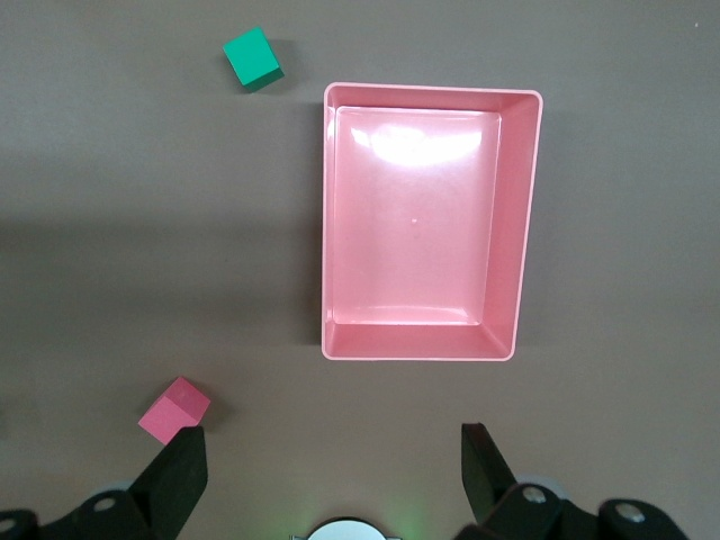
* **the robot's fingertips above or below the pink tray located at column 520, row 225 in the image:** Below.
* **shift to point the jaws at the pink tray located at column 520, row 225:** Right by 20.4 cm, up by 7.3 cm.
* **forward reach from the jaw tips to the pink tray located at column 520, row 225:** 36.8 cm.
